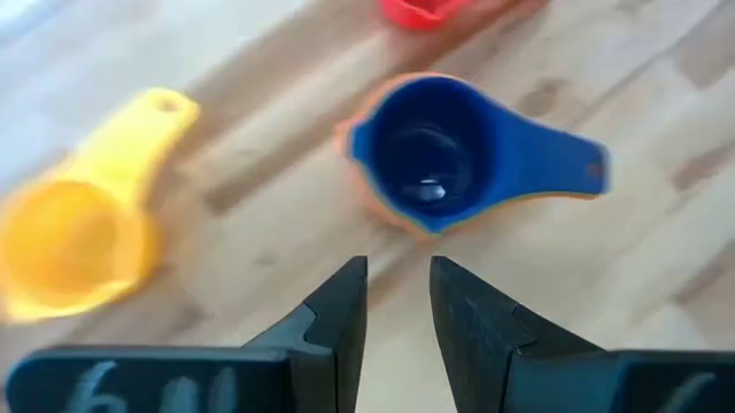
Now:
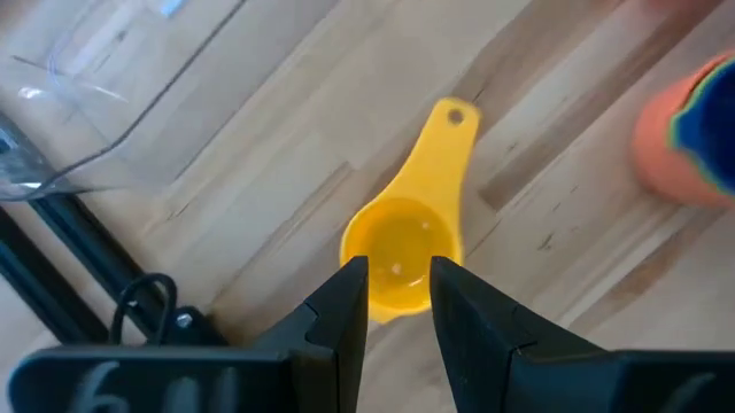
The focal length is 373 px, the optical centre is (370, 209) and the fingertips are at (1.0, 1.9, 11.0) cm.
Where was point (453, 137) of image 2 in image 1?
[154, 124]
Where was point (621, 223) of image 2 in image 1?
[347, 243]
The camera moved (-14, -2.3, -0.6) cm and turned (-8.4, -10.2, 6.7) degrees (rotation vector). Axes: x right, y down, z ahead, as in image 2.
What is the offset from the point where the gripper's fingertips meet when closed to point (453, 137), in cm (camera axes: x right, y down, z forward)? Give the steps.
Same point in image 1: (154, 124)
Lens distortion: small
Without the rotation = (154, 124) rotated by (8.4, 10.2, -6.7) degrees = (218, 95)
Disparity in x = 218 - 453 = -235 px
Pixels from centre = 218 - 370 = -152 px
Depth = (focal length × move right - pixels from centre × move ahead) / disparity = (373 × (-14) - (-152) × (-0.6)) / (-235) = (-5222 - 91.2) / (-235) = -5313.2 / (-235) = 22.6 cm
Right of the camera = (x - centre x) × depth / focal length = (453 - 370) × 22.6 / 373 = 5.0 cm
Down from the camera = (y - centre y) × depth / focal length = (137 - 209) × 22.6 / 373 = -4.4 cm
Offset = (right, down, depth) - fingertips = (5.0, -4.4, 22.6) - (1.0, 1.9, 11.0) = (4.0, -6.3, 11.6) cm
Is that point where the fingertips would close? no
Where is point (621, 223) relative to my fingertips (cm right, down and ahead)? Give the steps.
Same point in image 1: (347, 243)
Lens distortion: small
Without the rotation = (347, 243) rotated by (8.4, 10.2, -6.7) degrees = (415, 187)
Disparity in x = 415 - 621 = -206 px
Pixels from centre = 415 - 370 = 45 px
Depth = (focal length × move right - pixels from centre × move ahead) / disparity = (373 × (-14) - 45 × (-0.6)) / (-206) = (-5222 - (-27)) / (-206) = -5195 / (-206) = 25.2 cm
Right of the camera ≈ 17.2 cm
Down from the camera ≈ 0.9 cm
Offset = (right, down, depth) - fingertips = (17.2, 0.9, 25.2) - (1.0, 1.9, 11.0) = (16.2, -1.0, 14.2) cm
Is that point where the fingertips would close? no
